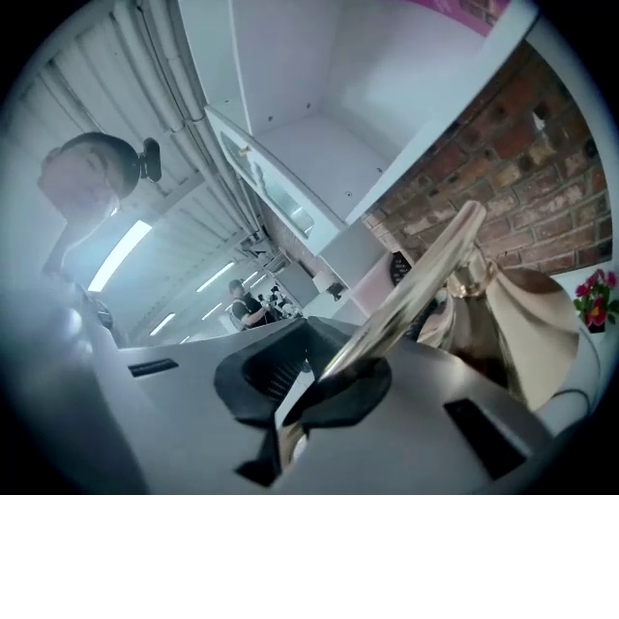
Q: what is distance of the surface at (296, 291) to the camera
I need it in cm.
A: 265.2
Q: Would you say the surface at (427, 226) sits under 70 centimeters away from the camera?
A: yes
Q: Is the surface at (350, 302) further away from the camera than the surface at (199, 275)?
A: no
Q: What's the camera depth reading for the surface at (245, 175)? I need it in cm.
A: 56.7
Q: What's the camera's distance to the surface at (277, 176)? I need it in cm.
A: 32.0
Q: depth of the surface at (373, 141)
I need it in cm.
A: 32.1
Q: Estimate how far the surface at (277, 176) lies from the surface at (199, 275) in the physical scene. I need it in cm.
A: 375.4
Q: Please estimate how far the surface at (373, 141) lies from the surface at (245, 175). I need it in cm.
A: 50.6
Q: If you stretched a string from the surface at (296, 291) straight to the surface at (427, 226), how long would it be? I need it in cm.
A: 248.3
